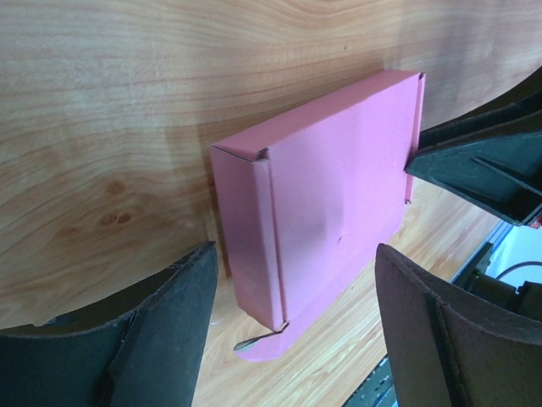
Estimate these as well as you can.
(1) Need depth of the pink paper box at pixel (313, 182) from the camera. I need it in mm. A rough figure will do.
Solution: around 144 mm
(2) Q: lateral offset of the pink paper box from the end effector's fingertips. I need it in mm. A rough figure will do.
Solution: right by 7 mm
